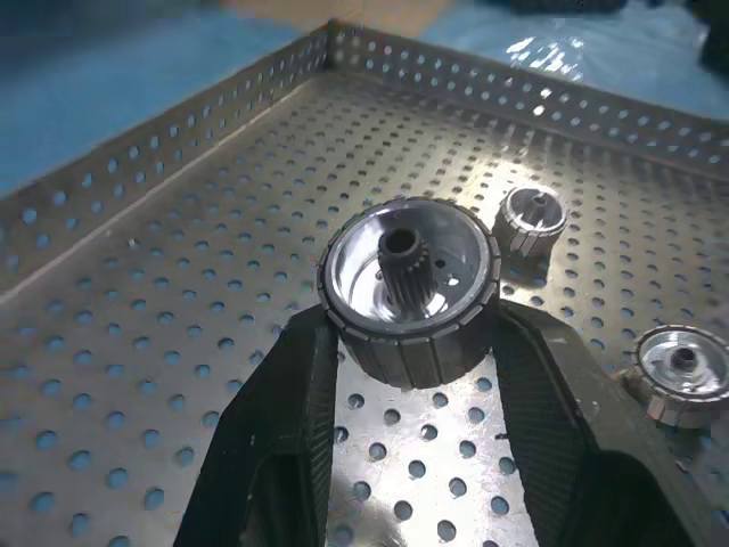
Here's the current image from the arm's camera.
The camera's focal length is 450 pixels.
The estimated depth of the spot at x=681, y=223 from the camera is 27.2 centimetres.
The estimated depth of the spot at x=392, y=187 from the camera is 26.7 centimetres.
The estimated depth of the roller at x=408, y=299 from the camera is 9.4 centimetres.
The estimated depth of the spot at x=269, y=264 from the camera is 21.1 centimetres.
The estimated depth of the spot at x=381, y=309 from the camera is 9.8 centimetres.
